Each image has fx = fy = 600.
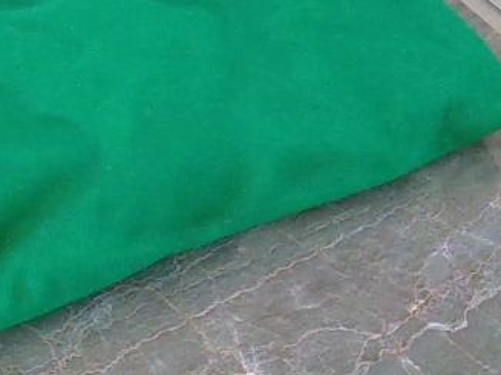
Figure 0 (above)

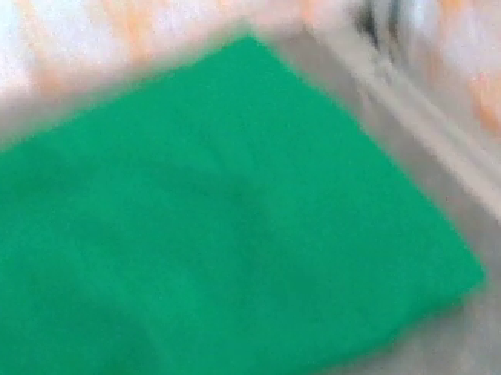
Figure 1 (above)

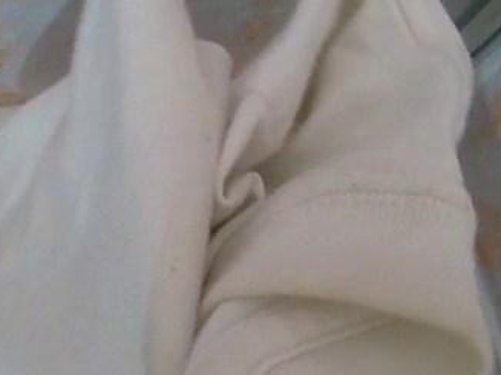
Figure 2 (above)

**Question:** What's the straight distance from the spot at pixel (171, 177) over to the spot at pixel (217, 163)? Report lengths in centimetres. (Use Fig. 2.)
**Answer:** 1.1cm

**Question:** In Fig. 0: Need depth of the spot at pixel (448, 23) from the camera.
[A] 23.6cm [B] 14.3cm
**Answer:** [A]

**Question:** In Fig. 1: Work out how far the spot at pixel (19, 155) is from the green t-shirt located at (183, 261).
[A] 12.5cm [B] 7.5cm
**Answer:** [A]

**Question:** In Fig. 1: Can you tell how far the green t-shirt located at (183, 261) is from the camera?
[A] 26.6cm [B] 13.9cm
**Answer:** [A]

